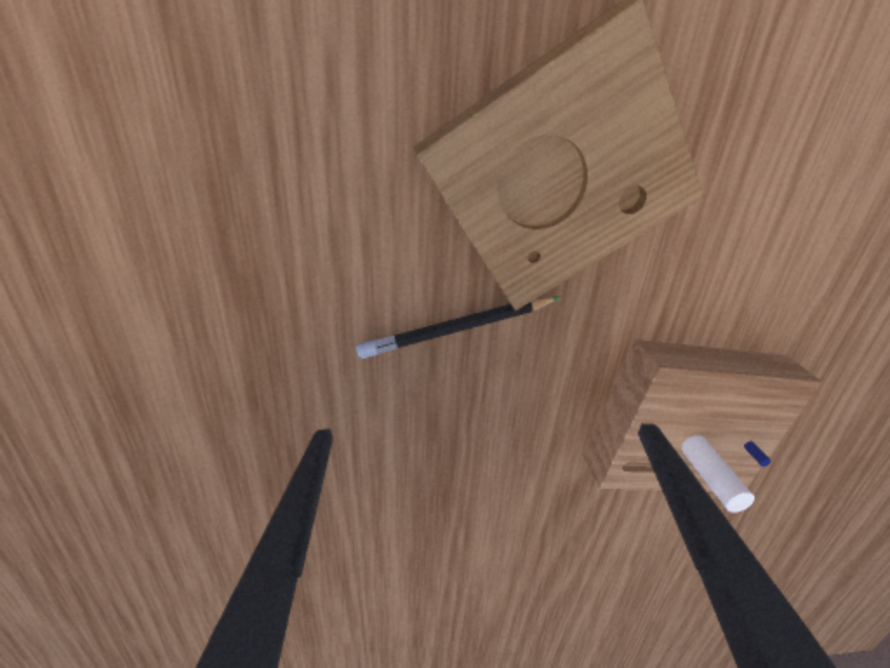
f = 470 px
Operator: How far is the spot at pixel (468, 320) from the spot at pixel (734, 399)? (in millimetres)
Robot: 157
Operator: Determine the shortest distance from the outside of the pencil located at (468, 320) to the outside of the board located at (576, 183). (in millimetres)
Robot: 4
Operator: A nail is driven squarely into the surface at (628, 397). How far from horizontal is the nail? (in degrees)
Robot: 0
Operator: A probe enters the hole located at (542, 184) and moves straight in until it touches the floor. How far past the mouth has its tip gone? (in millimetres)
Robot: 5
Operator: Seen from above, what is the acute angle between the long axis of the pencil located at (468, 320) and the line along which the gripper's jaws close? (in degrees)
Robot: 12
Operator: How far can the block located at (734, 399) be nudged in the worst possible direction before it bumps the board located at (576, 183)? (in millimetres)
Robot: 69
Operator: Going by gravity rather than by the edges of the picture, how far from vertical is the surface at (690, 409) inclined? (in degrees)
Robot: 90
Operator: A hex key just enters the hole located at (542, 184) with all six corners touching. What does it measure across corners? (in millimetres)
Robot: 38
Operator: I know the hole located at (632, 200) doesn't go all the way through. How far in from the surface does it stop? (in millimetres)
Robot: 6
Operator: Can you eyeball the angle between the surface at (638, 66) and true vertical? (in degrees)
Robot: 90
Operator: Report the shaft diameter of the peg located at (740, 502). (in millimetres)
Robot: 15
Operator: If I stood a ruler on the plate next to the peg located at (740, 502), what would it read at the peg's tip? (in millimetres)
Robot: 42
